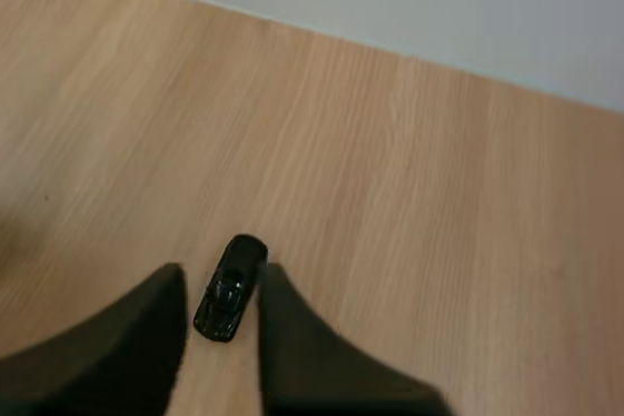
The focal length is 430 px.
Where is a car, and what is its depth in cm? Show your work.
Location: (229, 291)
Endpoints: (209, 338), (252, 237)
Size in the image = √((252 - 209)² + (338 - 237)²) = 110 px
True size ≈ 6.7 cm
Distance from the camera = focal length · true size / size in the image = 430 · 6.7 / 110 = 26.2 cm
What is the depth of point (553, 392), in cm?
26.3
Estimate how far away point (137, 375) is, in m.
0.081
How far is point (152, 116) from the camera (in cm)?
35.0
